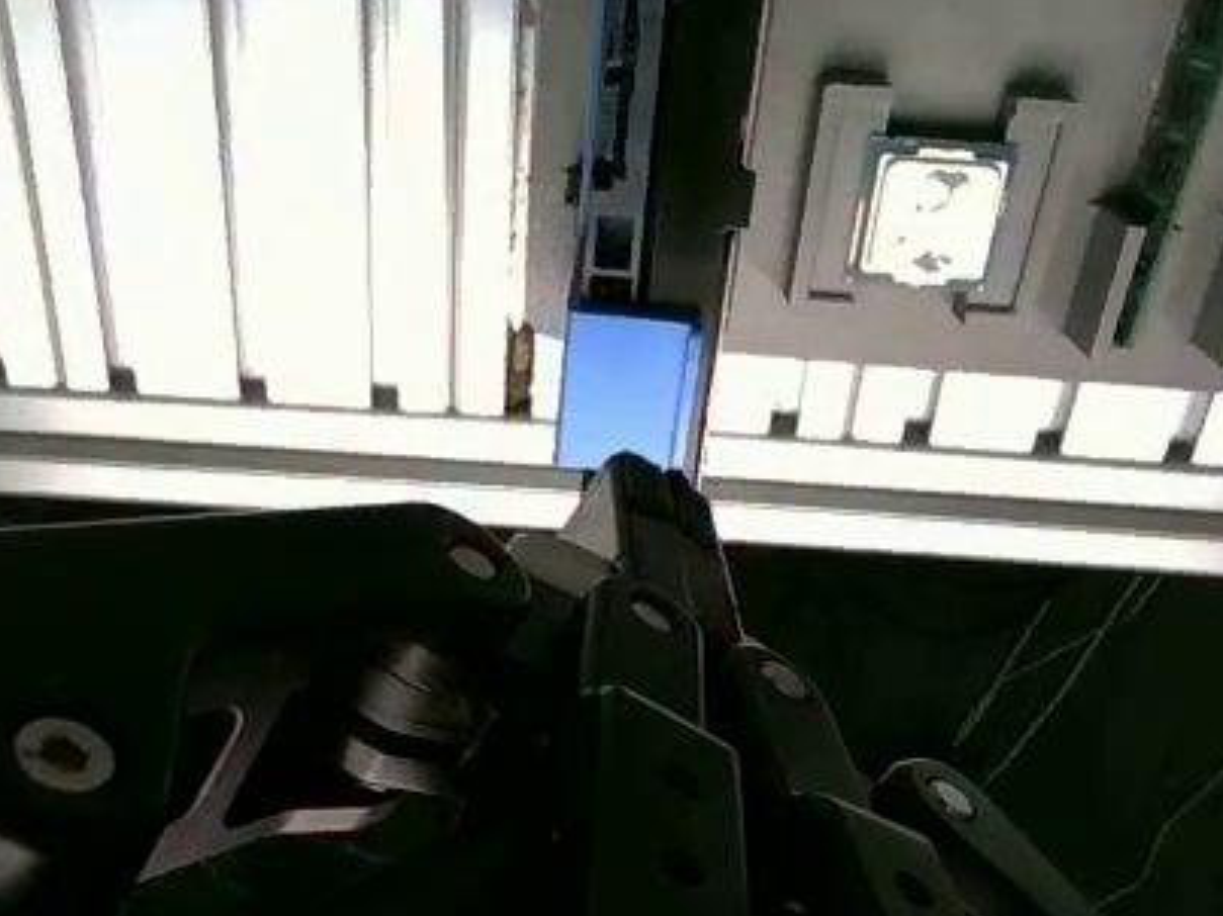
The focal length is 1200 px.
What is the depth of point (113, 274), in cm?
34.4
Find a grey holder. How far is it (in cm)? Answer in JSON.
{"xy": [948, 22], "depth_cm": 28.9}
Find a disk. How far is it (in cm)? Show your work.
Pixel: (629, 386)
Opposite edges: (563, 383), (696, 395)
Size in the image = √((696 − 563)² + (395 − 383)²) = 134 px
Real size ≈ 2.1 cm
Depth = focal length × real size ÷ size in the image = 1200 × 2.1 ÷ 134 = 18.8 cm
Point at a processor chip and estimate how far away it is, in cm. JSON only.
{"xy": [924, 210], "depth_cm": 30.3}
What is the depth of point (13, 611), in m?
0.081
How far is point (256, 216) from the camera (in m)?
0.333
